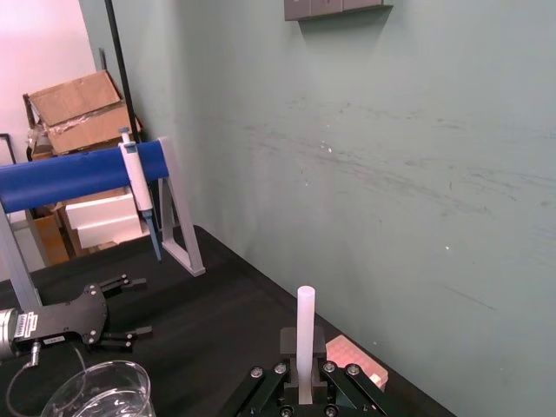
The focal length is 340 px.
- Is the camera closer to the stirring rod at (304, 334) than to the pipette stand at (87, 172)?
- Yes.
- Which lies at a shorter distance from the camera: pixel (165, 270) or pixel (3, 248)?
- Pixel (3, 248).
- Determine whether pixel (207, 122) is positioned at a distance of less than 96 cm from the camera.
- No.
- Pixel (390, 198): more than 100 cm from the lens or not?
- No.
- what's the gap in depth from pixel (354, 52) to pixel (176, 29)
No need to be exact.
- Roughly 56 cm.
- What's the range from the camera to pixel (492, 233)? No need to be exact.
- Roughly 59 cm.
- Tell me the distance between the stirring rod at (304, 334) and the pipette stand at (87, 172). No need to be exact.
- Roughly 55 cm.
